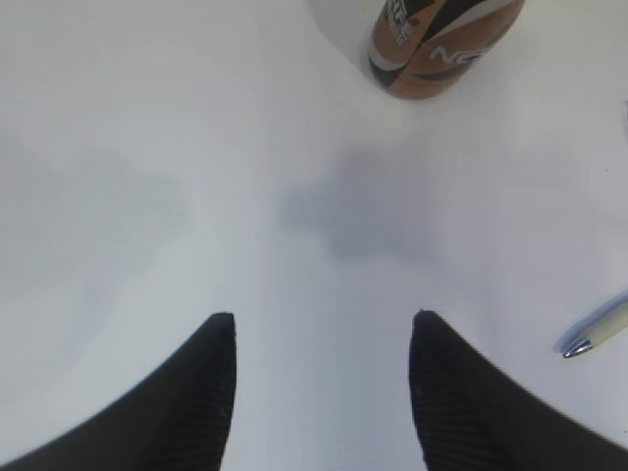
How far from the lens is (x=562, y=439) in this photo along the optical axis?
0.068 metres

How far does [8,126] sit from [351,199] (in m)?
0.192

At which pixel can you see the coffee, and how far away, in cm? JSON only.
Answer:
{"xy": [442, 44], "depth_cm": 22.5}

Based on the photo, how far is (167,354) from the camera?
0.852 feet

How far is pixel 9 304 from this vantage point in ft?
0.828

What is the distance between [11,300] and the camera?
253 mm

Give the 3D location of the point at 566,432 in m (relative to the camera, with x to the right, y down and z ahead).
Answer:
(0.036, 0.031, 0.070)

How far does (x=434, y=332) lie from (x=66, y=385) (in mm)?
221

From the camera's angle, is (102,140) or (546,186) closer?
(102,140)

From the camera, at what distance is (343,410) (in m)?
0.268

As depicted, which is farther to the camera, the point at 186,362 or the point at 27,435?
the point at 27,435

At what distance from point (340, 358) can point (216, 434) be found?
17.7 cm

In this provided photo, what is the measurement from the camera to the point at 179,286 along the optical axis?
265 mm

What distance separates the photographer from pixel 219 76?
0.282 meters

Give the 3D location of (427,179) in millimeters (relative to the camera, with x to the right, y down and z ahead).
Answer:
(68, -25, 291)

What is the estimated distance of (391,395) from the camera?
27.3 cm

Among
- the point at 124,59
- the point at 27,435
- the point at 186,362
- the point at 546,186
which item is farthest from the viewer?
the point at 546,186

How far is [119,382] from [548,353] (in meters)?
0.243
